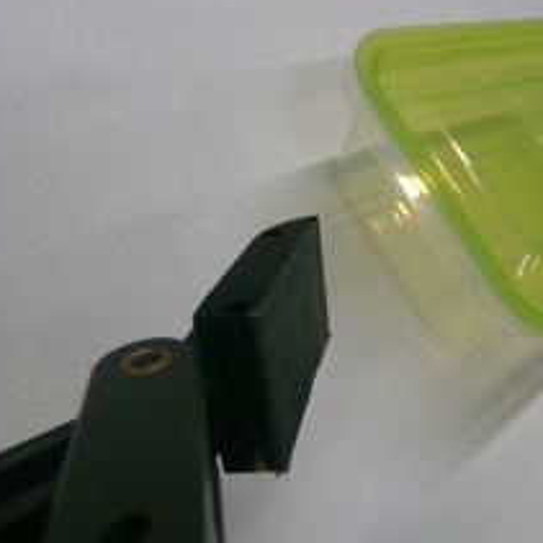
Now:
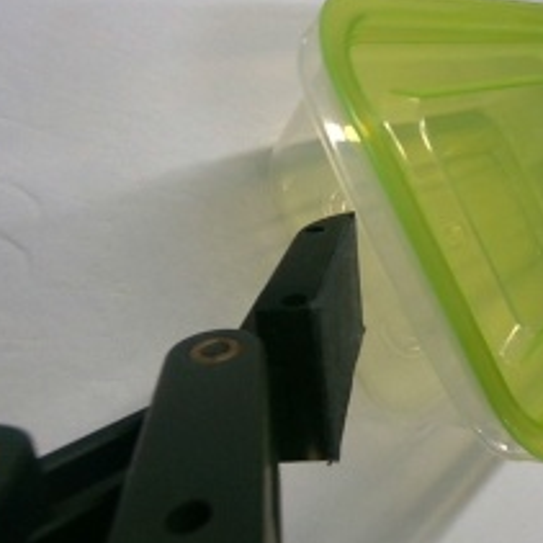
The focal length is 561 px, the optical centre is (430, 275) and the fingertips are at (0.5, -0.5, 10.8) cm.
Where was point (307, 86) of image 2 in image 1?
[354, 109]
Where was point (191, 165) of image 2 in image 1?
[284, 172]
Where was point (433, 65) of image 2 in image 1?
[449, 76]
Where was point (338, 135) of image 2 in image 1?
[380, 141]
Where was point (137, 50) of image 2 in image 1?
[245, 100]
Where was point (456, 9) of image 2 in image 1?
[458, 36]
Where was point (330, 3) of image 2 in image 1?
[360, 47]
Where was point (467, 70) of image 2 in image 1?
[475, 80]
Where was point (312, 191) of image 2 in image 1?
[371, 186]
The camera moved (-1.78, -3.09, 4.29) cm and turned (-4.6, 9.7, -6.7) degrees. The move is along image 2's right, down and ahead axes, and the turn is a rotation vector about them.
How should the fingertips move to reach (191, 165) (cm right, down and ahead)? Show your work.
In image 1: (284, 172)
Lens distortion: small
With the camera's turn undone = (284, 172) rotated by (4.6, -9.7, 6.7) degrees = (190, 93)
Disparity in y = 93 - 165 = -72 px
Pixels from centre = 93 - 275 = -182 px
Depth = (focal length * move down - pixels from centre * move ahead) / disparity = (561 * (-3.09) - (-182) * 4.29) / (-72) = (-1733.49 - (-780.78)) / (-72) = -952.71 / (-72) = 13.2 cm
Right of the camera = (x - centre x) * depth / focal length = (191 - 430) * 13.2 / 561 = -5.6 cm
Down from the camera = (y - centre y) * depth / focal length = (165 - 275) * 13.2 / 561 = -2.6 cm
Offset = (right, down, depth) - fingertips = (-5.6, -2.6, 13.2) - (0.5, -0.5, 10.8) = (-6.1, -2.1, 2.4) cm
Between the fingers? no
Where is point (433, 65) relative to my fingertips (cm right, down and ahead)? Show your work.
In image 1: (449, 76)
Lens distortion: small
With the camera's turn undone = (449, 76) rotated by (4.6, -9.7, 6.7) degrees = (380, 21)
Disparity in x = 380 - 433 = -53 px
Pixels from centre = 380 - 430 = -50 px
Depth = (focal length * move right - pixels from centre * move ahead) / disparity = (561 * (-1.78) - (-50) * 4.29) / (-53) = (-998.58 - (-214.5)) / (-53) = -784.08 / (-53) = 14.8 cm
Right of the camera = (x - centre x) * depth / focal length = (433 - 430) * 14.8 / 561 = 0.1 cm
Down from the camera = (y - centre y) * depth / focal length = (65 - 275) * 14.8 / 561 = -5.5 cm
Offset = (right, down, depth) - fingertips = (0.1, -5.5, 14.8) - (0.5, -0.5, 10.8) = (-0.4, -5.0, 4.0) cm
Between the fingers? no
